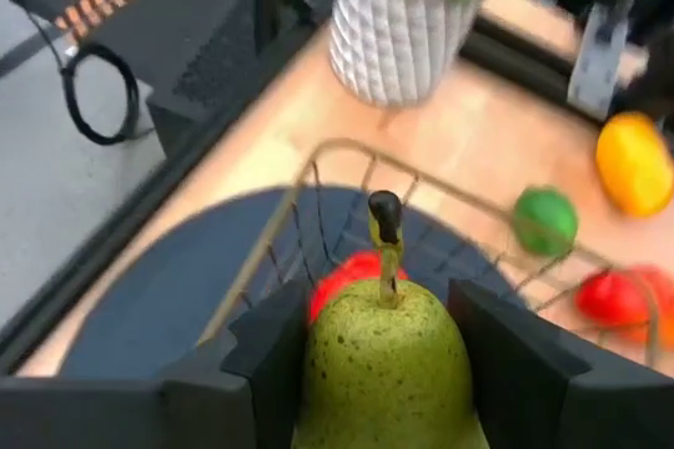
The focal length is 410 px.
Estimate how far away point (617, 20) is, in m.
0.516
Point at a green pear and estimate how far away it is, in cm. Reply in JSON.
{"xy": [386, 379], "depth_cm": 7.7}
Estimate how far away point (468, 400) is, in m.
0.085
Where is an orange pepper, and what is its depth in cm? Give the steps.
Location: (635, 166)
Edges: (611, 119), (657, 210)
Apparent size = √((657 - 611)² + (210 - 119)²) = 102 px
Real size ≈ 10.7 cm
Depth = focal length · real size / apparent size = 410 · 10.7 / 102 = 43.0 cm
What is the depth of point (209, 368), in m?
0.061
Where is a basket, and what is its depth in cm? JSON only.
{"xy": [315, 232], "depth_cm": 34.7}
